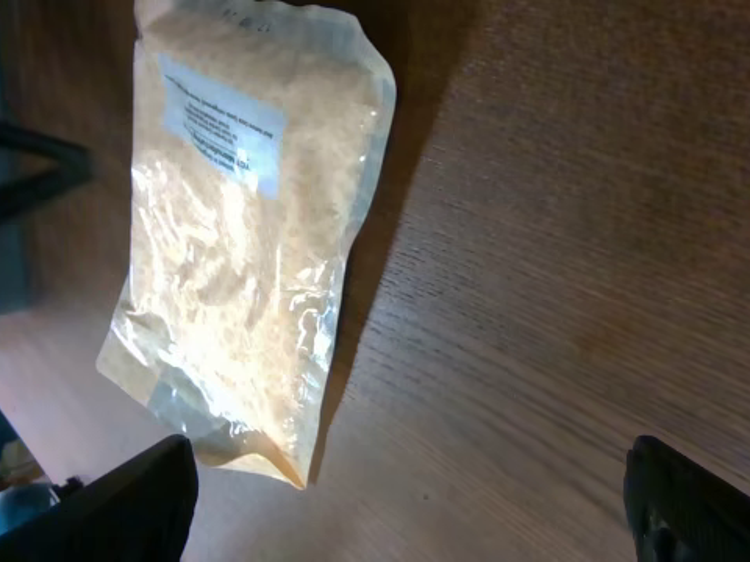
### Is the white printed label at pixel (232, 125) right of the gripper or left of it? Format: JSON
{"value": "left"}

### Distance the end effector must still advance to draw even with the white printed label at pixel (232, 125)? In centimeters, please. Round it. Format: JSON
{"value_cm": 13}

